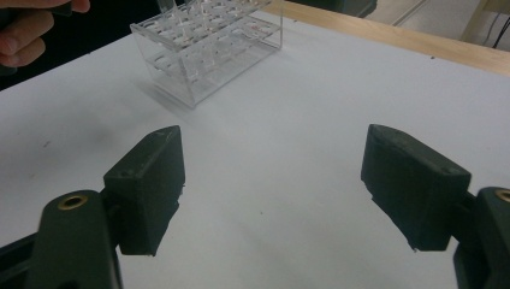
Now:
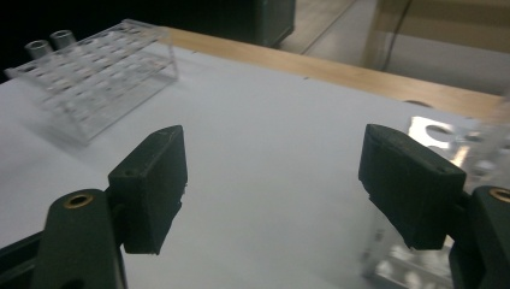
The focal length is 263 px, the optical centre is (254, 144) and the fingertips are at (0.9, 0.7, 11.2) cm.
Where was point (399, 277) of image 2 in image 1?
out of view
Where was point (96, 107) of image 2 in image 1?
[205, 70]
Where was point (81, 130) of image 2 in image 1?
[188, 93]
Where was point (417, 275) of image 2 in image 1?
out of view
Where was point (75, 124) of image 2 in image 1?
[183, 86]
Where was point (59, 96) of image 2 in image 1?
[171, 56]
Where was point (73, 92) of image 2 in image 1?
[186, 52]
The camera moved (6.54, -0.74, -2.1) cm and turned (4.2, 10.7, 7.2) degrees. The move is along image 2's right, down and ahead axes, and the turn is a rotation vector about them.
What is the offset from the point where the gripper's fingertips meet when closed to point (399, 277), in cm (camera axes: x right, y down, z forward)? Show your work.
Same point in image 1: out of view, so can't triangulate
Estimated depth ≈ 16.7 cm
Right of the camera ≈ 9.3 cm
Down from the camera ≈ 8.6 cm
Offset = (right, down, depth) − fingertips = (9.3, 8.6, 16.7) − (0.9, 0.7, 11.2) = (8.4, 7.9, 5.5) cm
Between the fingers? no
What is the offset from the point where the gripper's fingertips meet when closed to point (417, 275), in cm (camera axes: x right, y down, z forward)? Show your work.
Same point in image 1: out of view, so can't triangulate
Estimated depth ≈ 15.6 cm
Right of the camera ≈ 9.8 cm
Down from the camera ≈ 7.9 cm
Offset = (right, down, depth) − fingertips = (9.8, 7.9, 15.6) − (0.9, 0.7, 11.2) = (8.9, 7.2, 4.4) cm
Between the fingers? no
